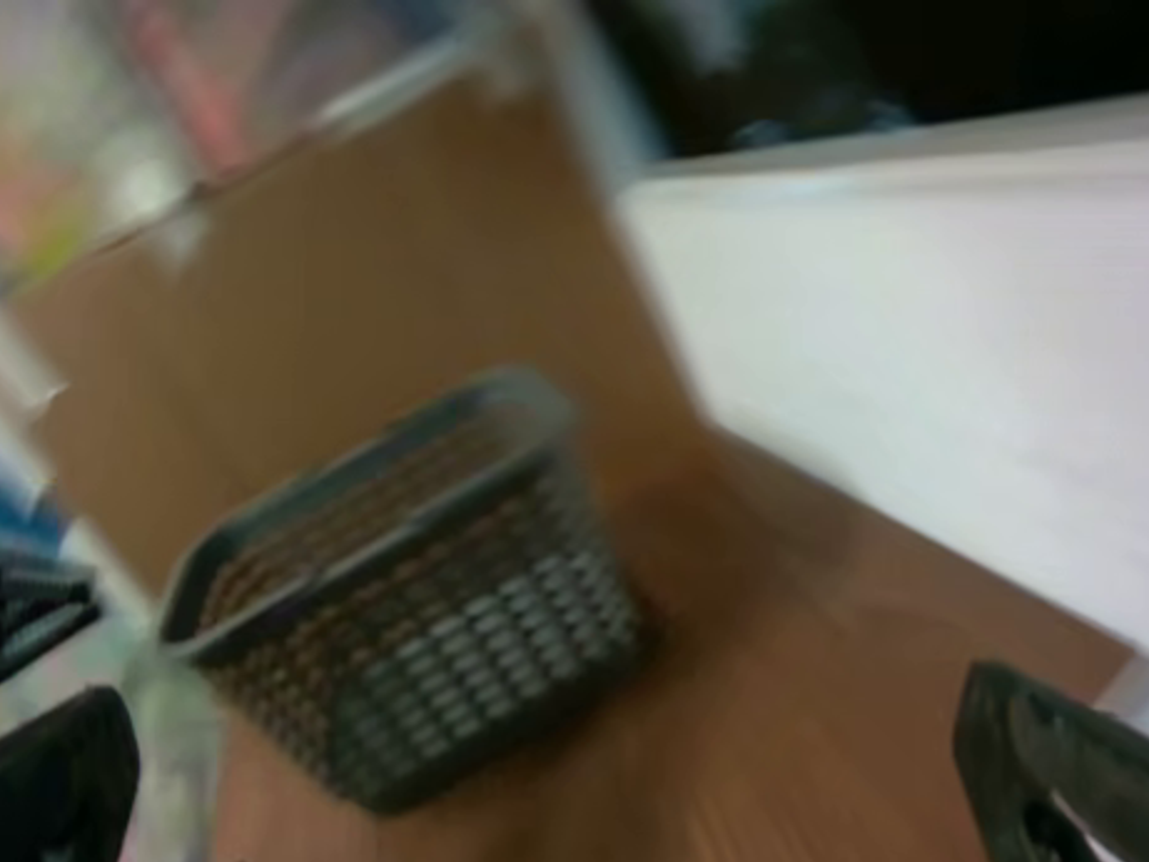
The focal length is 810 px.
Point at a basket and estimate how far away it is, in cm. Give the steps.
Pixel: (400, 611)
Edge pixels: (239, 707), (592, 510)
Size in pixels = √((592 - 239)² + (707 - 510)²) = 404 px
True size ≈ 34.9 cm
Depth = focal length · true size / size in pixels = 810 · 34.9 / 404 = 70.0 cm
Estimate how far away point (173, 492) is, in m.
1.033
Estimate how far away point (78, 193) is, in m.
0.931
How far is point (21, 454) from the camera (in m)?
0.983
